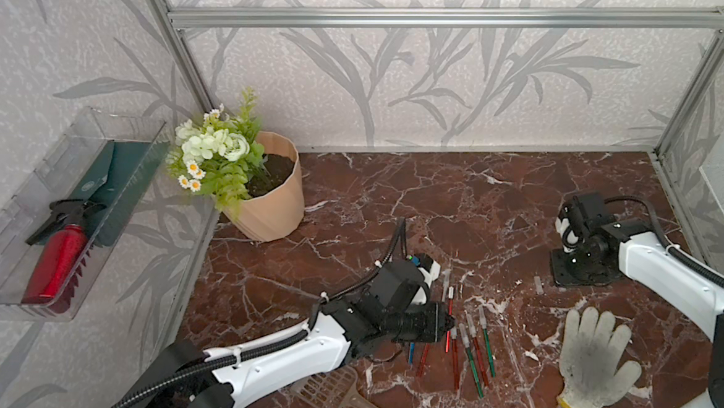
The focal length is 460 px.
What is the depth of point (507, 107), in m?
1.174
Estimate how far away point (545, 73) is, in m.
1.102
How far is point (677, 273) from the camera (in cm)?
55.2
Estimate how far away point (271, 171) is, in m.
1.026
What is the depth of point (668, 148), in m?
1.236
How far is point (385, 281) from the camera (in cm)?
66.1
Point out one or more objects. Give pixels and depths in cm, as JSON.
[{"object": "terracotta flower pot", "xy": [274, 208], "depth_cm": 91.8}, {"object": "red spray bottle", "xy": [62, 237], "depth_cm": 61.9}, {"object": "green garden trowel", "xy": [112, 183], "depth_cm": 72.9}, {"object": "artificial white flower plant", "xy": [218, 154], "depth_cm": 80.4}]
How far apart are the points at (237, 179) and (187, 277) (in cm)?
38.1
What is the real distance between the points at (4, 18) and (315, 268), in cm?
65.3
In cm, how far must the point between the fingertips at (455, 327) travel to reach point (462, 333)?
8.8
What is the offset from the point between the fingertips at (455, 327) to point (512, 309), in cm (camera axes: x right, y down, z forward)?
12.7, -0.2, 12.1
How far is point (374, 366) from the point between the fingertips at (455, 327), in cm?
18.0
